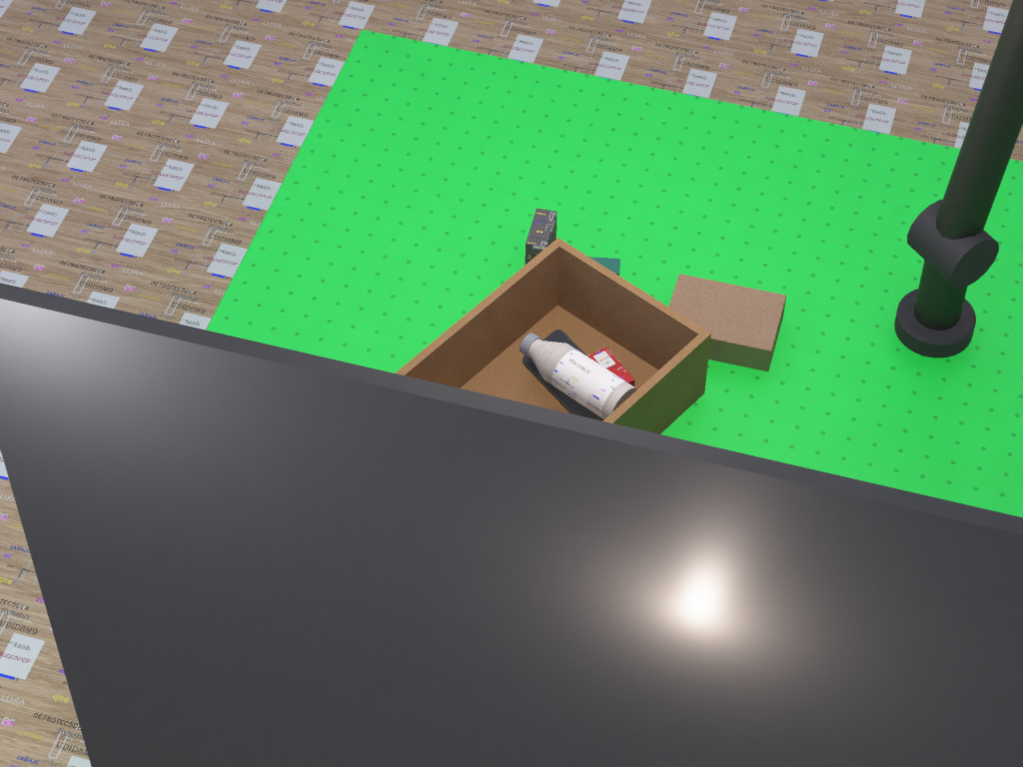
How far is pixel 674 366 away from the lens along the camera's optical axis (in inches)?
109.25

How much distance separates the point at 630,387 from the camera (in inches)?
109.44

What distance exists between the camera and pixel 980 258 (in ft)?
9.25

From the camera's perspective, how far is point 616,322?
115.13 inches

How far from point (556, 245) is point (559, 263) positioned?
0.105 ft

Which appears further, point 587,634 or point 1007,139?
point 1007,139

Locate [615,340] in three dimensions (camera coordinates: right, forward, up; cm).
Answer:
(14.2, 295.2, 5.9)

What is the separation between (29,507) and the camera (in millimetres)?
2496

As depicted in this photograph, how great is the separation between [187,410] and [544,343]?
2.287 ft

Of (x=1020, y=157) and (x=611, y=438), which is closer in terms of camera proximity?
(x=611, y=438)

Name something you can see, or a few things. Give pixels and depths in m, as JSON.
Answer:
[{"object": "bottle", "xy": [577, 375], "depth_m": 2.795}]

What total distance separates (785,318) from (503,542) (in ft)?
2.80

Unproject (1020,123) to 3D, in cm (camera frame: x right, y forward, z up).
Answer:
(62.6, 267.6, 32.0)

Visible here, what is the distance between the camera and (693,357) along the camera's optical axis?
2806 mm

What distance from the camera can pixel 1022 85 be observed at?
262.4cm

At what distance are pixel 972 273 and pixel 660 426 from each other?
45.2cm

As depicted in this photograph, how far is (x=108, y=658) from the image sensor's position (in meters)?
2.71

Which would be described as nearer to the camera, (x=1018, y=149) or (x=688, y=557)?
(x=688, y=557)
